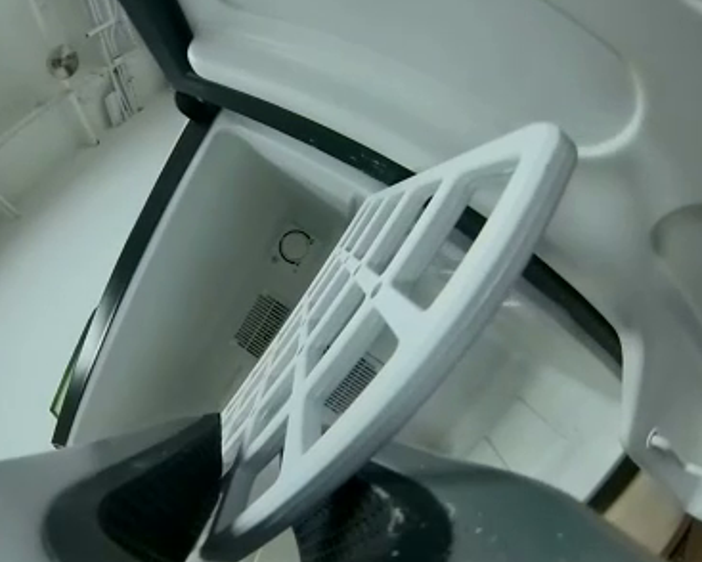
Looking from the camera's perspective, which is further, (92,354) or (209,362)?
(209,362)

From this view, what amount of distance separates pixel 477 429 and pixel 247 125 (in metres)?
0.420

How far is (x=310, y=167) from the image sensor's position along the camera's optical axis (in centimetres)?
17.9

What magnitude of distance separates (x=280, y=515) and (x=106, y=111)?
2398 mm

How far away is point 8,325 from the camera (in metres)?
0.780

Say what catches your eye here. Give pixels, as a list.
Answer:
- shelf [404,299]

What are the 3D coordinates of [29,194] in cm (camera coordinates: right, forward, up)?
(-198.0, 104.6, 59.2)

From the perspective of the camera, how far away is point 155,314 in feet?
0.698

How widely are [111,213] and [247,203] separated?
1.573 m

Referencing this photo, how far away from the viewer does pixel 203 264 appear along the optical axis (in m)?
0.243

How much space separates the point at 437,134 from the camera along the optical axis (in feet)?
0.292

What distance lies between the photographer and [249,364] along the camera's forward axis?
38.2 centimetres

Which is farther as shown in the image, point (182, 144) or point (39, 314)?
point (39, 314)

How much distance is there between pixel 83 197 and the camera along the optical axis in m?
1.181

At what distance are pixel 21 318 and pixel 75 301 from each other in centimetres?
34.9

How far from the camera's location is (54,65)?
74.0 centimetres

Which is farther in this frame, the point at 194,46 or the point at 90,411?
the point at 90,411

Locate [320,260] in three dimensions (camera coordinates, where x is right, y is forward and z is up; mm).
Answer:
(-38, 372, 26)
